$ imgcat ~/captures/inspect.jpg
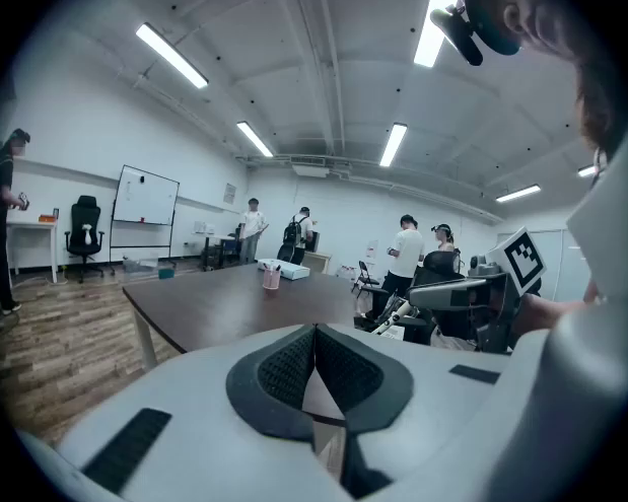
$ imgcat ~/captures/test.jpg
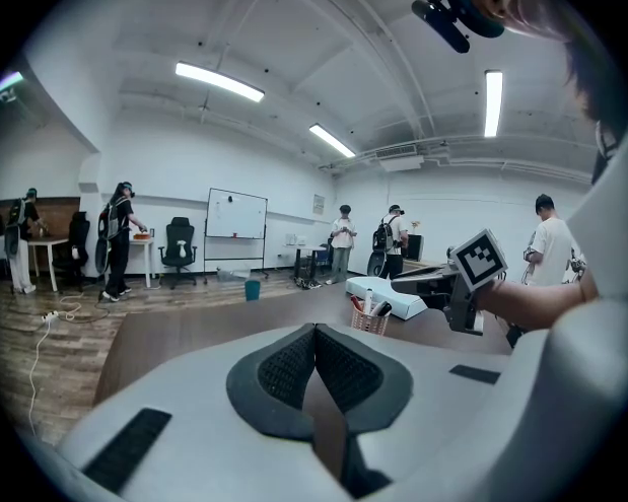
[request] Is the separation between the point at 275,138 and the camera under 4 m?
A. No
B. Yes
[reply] B
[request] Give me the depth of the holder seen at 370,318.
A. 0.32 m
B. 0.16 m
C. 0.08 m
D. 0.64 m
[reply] A
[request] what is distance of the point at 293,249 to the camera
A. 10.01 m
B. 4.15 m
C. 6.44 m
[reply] B
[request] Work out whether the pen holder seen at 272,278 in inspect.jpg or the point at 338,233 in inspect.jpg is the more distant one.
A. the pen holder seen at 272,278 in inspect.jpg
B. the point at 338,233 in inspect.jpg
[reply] B
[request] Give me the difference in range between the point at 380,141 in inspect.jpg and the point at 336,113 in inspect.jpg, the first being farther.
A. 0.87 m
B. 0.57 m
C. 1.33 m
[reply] B
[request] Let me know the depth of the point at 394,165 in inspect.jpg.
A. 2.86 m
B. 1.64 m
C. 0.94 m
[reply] A
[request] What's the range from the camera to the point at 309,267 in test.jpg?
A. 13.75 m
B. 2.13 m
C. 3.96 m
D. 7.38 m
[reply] C
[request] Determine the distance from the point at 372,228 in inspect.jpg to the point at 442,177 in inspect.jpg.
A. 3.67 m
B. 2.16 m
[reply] B
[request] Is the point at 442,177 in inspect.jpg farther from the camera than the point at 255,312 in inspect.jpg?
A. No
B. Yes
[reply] B
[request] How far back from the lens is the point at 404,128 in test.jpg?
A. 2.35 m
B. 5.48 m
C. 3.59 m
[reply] A
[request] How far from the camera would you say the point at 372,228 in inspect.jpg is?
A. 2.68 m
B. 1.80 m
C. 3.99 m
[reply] C
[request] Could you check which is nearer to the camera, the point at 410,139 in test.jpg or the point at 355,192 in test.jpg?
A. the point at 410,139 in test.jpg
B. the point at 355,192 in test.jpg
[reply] A
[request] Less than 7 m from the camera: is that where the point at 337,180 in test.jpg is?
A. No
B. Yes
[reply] B
